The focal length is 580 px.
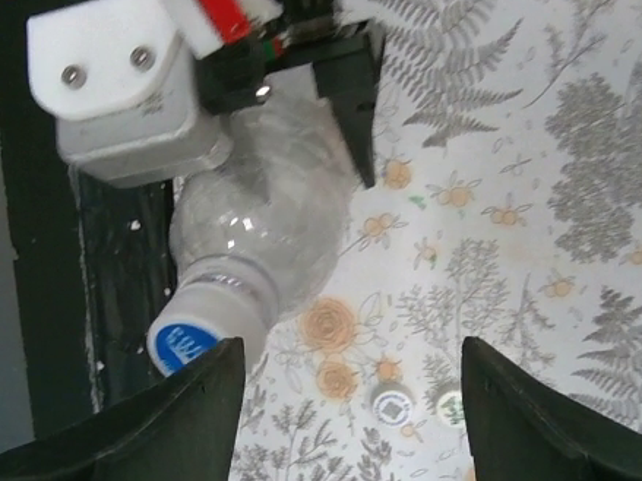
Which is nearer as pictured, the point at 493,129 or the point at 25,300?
the point at 493,129

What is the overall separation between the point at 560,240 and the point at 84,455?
0.359 metres

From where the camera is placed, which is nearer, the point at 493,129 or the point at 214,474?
the point at 214,474

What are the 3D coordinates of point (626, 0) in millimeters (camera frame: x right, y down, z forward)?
(189, -149, 351)

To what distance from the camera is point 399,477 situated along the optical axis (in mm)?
416

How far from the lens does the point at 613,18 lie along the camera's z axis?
0.354 meters

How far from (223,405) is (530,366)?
0.319 metres

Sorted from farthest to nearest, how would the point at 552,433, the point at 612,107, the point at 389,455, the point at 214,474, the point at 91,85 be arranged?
the point at 389,455, the point at 612,107, the point at 91,85, the point at 214,474, the point at 552,433

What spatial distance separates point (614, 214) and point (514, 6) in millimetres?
149

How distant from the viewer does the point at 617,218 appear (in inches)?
14.53

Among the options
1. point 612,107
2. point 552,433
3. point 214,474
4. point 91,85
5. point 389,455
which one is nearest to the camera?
point 552,433

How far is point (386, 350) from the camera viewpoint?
0.404m

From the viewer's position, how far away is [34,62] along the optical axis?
0.160 meters

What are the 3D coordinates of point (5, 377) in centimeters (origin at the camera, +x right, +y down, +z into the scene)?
(-24.5, 10.7, 45.3)

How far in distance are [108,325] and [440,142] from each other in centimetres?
27.6

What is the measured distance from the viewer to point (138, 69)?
0.502 feet

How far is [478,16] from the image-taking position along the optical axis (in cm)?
36.6

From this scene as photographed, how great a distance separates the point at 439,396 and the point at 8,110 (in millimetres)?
367

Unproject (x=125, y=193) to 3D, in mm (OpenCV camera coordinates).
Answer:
(-139, -33, 420)

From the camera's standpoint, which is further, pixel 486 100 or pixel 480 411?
pixel 486 100

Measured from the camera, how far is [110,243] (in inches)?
16.81

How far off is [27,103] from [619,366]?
0.452 metres

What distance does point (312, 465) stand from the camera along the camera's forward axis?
0.425 metres
